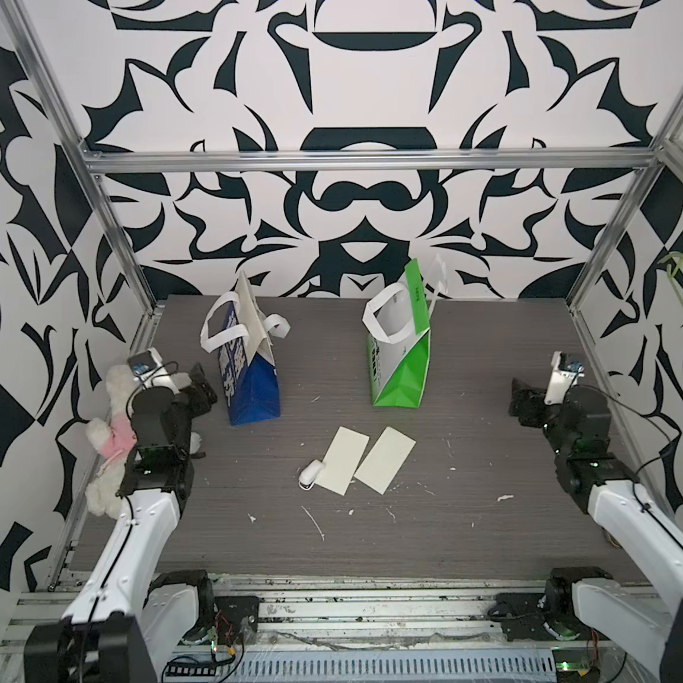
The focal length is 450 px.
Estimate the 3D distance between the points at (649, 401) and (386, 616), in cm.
71.2
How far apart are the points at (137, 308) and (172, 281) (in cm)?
13.4
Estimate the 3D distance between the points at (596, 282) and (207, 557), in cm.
113.0
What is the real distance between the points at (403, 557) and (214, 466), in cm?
42.1
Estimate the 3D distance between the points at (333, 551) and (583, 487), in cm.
44.8
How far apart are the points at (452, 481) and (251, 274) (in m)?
0.721
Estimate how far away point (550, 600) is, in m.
0.686
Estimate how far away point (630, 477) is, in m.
0.596
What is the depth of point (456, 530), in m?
0.853
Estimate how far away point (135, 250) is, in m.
1.139
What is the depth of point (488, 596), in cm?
78.8
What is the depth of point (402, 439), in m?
0.977
